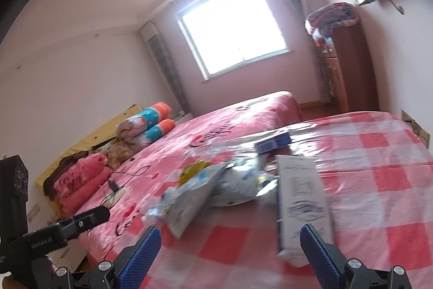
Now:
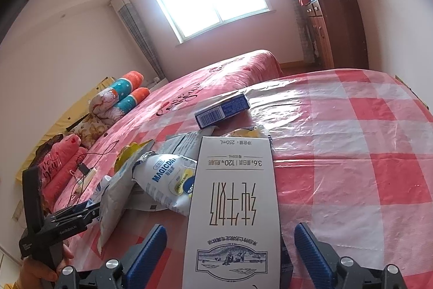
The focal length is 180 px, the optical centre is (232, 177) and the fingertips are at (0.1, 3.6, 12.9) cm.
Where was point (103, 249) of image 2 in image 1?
[178, 239]
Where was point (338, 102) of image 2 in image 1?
[351, 137]
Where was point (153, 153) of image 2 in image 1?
[236, 164]
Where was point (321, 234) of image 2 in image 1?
[346, 208]
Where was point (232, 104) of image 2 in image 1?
[281, 139]
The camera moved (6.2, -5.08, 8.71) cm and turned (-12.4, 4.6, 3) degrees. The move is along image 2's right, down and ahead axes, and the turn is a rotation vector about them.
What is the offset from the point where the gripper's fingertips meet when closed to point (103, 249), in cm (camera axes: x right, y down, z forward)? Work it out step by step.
Match in image 1: (178, 239)
Lens distortion: too large to triangulate
Depth by eye ≈ 18.5 cm
Right of the camera ≈ -17.7 cm
Down from the camera ≈ 9.8 cm
From the fingertips = (right, down, depth) - fingertips = (-17.7, 9.8, 18.5) - (0.1, 3.6, 12.9) = (-17.8, 6.2, 5.6) cm
Between the fingers? no
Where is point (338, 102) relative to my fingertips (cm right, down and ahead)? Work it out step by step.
Match in image 1: (351, 137)
Lens distortion: too large to triangulate
Depth by eye ≈ 19.2 cm
Right of the camera ≈ 14.0 cm
Down from the camera ≈ -9.9 cm
From the fingertips = (right, down, depth) - fingertips = (14.0, -9.9, 19.2) - (0.1, 3.6, 12.9) = (13.9, -13.5, 6.3) cm
Between the fingers? no
